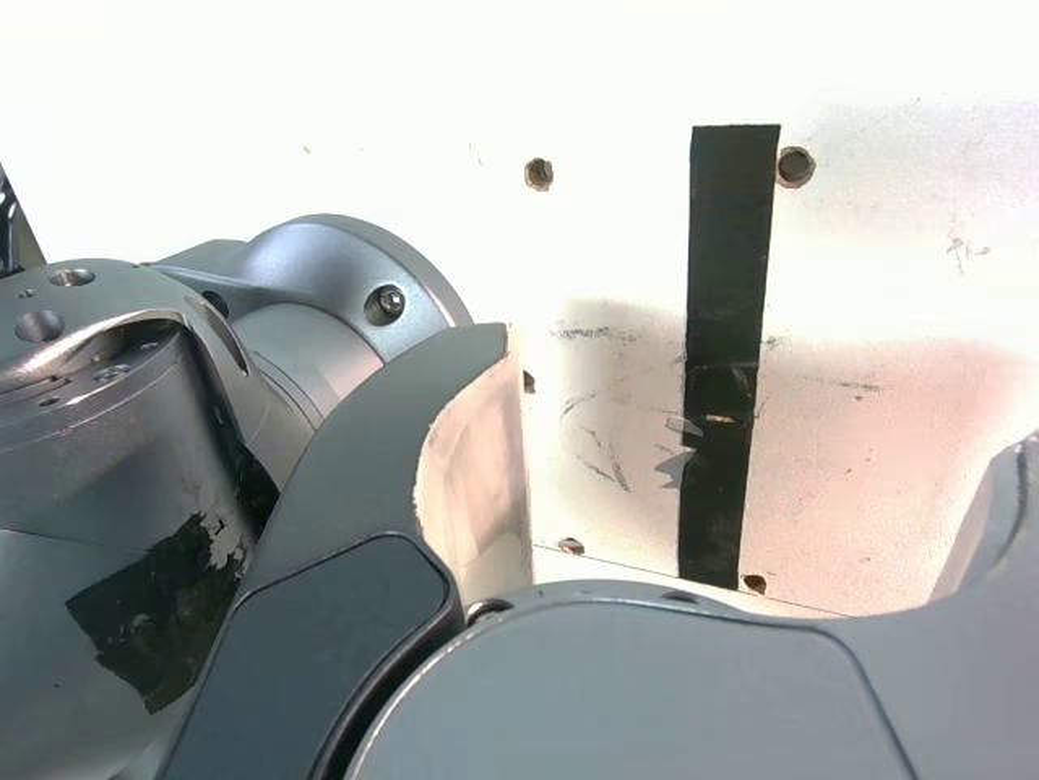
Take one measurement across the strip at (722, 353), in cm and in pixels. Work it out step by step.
True span ≈ 2.1 cm
Edges: (685, 350), (759, 357)
Span in the image = √((759 - 685)² + (357 - 350)²) = 74 px
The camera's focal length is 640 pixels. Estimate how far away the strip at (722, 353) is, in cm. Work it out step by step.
Depth = focal length × true span / span in the image = 640 × 2.1 / 74 = 18.2 cm
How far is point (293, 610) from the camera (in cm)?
6.8
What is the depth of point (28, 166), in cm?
25.5
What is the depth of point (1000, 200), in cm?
13.9
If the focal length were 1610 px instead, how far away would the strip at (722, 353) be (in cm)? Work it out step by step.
Depth = focal length × true span / span in the image = 1610 × 2.1 / 74 = 45.7 cm
